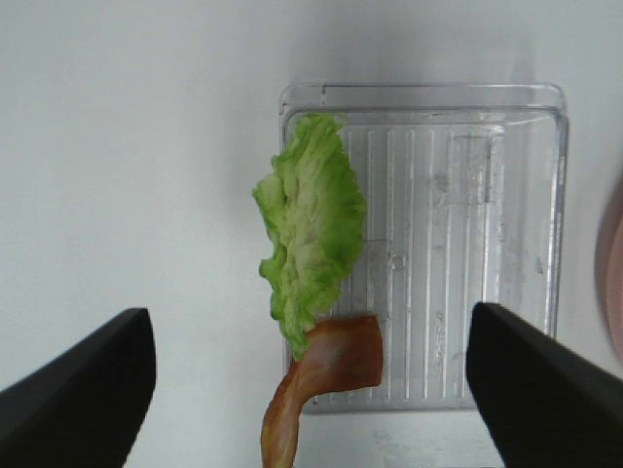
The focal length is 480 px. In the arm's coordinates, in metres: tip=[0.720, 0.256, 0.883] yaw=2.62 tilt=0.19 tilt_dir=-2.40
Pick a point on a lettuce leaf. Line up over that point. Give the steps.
Lettuce leaf: at (310, 200)
Going straight down, the gripper lands at: (294, 248)
Offset right in the image: about 0.010 m
Offset up in the image: about 0.015 m
Image right, in the arm's axes = (cos(yaw), sin(yaw)) = (cos(2.62), sin(2.62)) = (-0.867, 0.498)
Image up, in the arm's axes = (-sin(yaw), cos(yaw)) = (-0.498, -0.867)
Move = offset right * image right + offset up * image up = 0.010 * (-0.867, 0.498) + 0.015 * (-0.498, -0.867) = (-0.016, -0.008) m
New position = tip + move = (0.720, 0.256) + (-0.016, -0.008) = (0.704, 0.248) m
Distance to move = sqrt((-0.016)^2 + (-0.008)^2) = 0.018 m
Lined up already (within 0.02 m)? 0.018 < 0.02, so yes
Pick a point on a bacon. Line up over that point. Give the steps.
Bacon: at (343, 360)
Going straight down, the gripper lands at: (294, 248)
Offset right in the image: about 0.032 m
Offset up in the image: about -0.082 m
Image right, in the arm's axes = (cos(yaw), sin(yaw)) = (cos(2.62), sin(2.62)) = (-0.867, 0.498)
Image up, in the arm's axes = (-sin(yaw), cos(yaw)) = (-0.498, -0.867)
Move = offset right * image right + offset up * image up = 0.032 * (-0.867, 0.498) + (-0.082) * (-0.498, -0.867) = (0.013, 0.087) m
New position = tip + move = (0.720, 0.256) + (0.013, 0.087) = (0.733, 0.343) m
Distance to move = sqrt(0.013^2 + 0.087^2) = 0.088 m
Lined up already (within 0.02 m)? 0.088 >= 0.02, so no
